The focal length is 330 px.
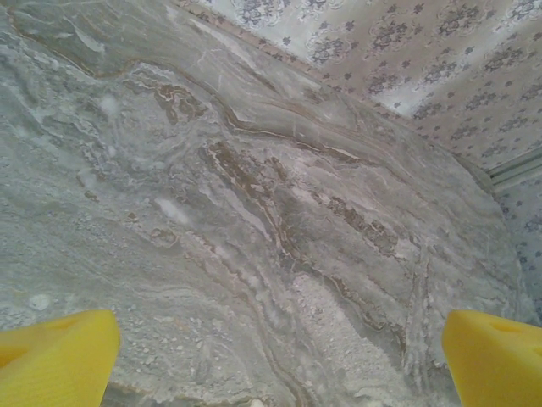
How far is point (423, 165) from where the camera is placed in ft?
1.87

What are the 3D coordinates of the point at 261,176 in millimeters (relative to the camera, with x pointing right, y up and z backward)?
(-15, 29, -360)

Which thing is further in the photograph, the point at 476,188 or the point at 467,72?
the point at 476,188

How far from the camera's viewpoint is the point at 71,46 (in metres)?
0.29

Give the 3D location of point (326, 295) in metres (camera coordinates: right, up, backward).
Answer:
(0.053, -0.095, -0.346)

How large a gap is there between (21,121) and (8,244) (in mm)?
96

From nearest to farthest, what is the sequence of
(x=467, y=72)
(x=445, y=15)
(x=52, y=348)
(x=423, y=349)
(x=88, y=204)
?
(x=52, y=348)
(x=88, y=204)
(x=423, y=349)
(x=445, y=15)
(x=467, y=72)

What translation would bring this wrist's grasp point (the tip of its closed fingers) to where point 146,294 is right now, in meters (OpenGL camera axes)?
(-0.099, -0.034, -0.159)

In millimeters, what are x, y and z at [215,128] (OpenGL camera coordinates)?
(-63, 80, -350)

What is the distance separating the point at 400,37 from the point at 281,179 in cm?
27.6

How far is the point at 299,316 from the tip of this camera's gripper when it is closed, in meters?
0.24

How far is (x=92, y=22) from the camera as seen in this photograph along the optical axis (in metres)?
0.32

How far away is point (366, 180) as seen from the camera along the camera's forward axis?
18.18 inches

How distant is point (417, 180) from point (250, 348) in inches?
15.64

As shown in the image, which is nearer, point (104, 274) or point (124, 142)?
point (104, 274)

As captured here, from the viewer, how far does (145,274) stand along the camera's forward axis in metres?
0.26

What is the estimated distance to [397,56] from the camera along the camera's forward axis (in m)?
0.48

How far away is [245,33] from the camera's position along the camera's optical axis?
44.0 centimetres

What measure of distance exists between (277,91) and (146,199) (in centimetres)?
23.6

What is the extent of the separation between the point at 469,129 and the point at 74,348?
0.72 meters

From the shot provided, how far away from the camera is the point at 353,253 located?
392 mm

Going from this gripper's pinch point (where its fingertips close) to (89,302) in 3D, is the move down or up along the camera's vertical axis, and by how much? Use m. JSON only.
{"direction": "down", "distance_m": 0.033}

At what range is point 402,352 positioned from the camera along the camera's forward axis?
0.37 meters

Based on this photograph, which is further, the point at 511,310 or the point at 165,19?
the point at 511,310

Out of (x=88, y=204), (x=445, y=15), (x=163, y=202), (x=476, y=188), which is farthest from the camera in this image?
(x=476, y=188)

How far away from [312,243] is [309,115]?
0.600 feet

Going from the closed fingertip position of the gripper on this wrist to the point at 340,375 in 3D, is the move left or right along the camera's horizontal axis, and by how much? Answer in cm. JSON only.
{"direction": "right", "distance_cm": 6.1}
